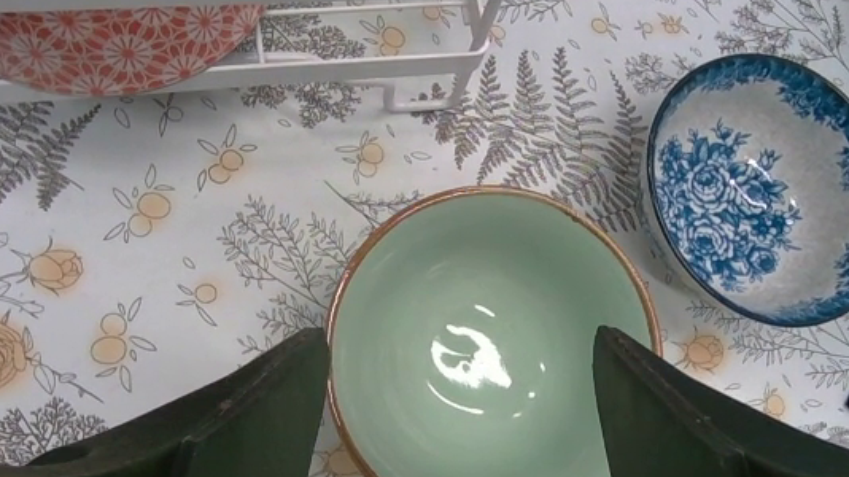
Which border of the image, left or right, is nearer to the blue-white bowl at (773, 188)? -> Right
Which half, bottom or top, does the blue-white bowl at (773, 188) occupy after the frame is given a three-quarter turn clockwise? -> Top
